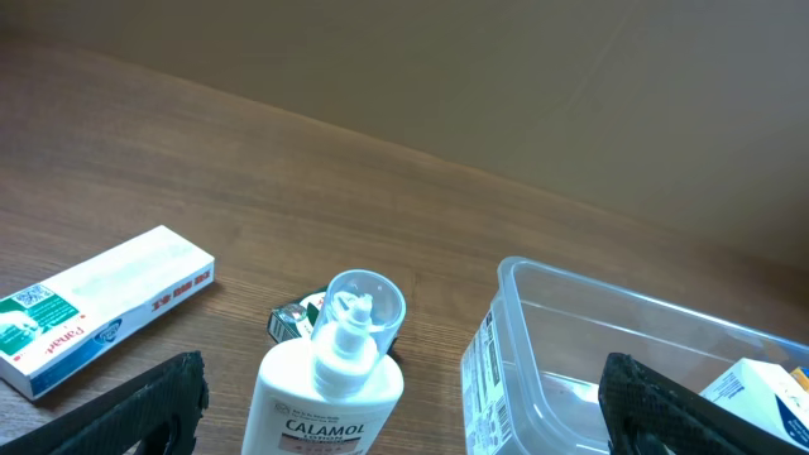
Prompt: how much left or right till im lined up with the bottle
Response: 2.8 centimeters left

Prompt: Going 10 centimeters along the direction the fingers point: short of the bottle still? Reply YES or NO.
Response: NO

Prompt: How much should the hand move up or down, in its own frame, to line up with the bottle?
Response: 4.7 centimeters down

